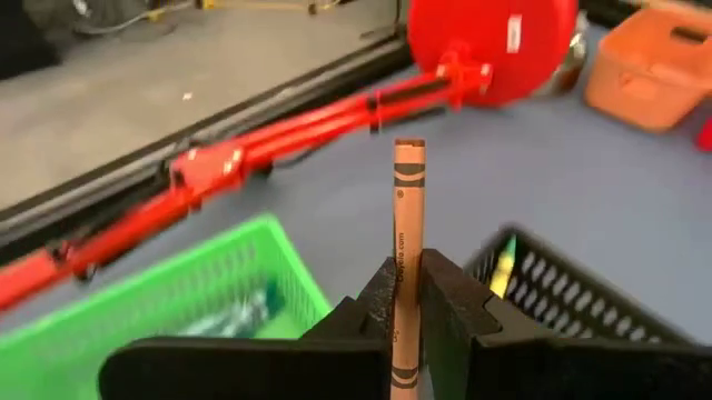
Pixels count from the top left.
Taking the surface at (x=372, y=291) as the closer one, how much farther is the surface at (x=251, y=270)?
About 6.0 inches.
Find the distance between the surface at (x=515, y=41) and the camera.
About 11.9 inches.
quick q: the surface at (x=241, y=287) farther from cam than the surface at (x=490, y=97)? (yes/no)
No.
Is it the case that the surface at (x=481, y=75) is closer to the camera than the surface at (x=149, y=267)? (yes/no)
No.
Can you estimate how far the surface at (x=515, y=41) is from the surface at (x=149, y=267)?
About 13.4 inches.
